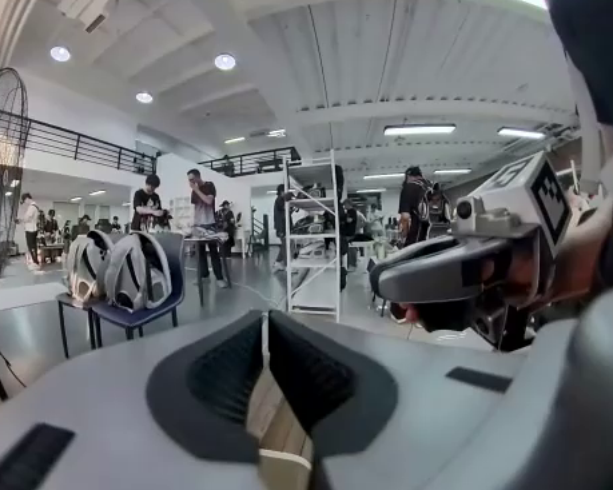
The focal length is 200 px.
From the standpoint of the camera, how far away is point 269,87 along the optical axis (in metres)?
1.821

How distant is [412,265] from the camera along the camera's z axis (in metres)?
0.147

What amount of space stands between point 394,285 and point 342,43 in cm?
242.6

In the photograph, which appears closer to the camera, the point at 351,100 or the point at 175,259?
the point at 175,259

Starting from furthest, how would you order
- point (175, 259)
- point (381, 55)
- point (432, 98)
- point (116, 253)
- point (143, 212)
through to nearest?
point (432, 98) > point (143, 212) > point (381, 55) > point (175, 259) > point (116, 253)

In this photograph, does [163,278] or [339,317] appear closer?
[163,278]

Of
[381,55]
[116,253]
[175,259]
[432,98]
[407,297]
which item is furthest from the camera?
[432,98]

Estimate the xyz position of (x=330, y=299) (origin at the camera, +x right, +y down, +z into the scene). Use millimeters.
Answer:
(317, 706, 2642)

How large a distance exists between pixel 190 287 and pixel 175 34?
5396 mm

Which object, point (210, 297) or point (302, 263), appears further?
point (302, 263)

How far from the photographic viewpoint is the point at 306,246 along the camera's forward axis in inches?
119.59

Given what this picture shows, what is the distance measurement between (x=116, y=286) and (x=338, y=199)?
2.165 m

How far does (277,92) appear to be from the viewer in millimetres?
1968

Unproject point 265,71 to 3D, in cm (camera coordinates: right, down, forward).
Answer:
(-34.3, -174.0, 154.9)

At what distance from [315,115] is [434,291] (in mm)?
3177

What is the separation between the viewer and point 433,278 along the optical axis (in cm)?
13.9

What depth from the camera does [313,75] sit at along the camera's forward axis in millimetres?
1909

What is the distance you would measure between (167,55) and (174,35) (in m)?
0.671

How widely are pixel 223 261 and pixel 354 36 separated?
9.944ft

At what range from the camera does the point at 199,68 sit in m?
3.592

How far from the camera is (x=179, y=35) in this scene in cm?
242.1

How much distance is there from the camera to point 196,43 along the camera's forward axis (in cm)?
280.7

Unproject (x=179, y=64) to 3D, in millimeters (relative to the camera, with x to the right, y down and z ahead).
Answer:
(-3103, -4664, 3258)
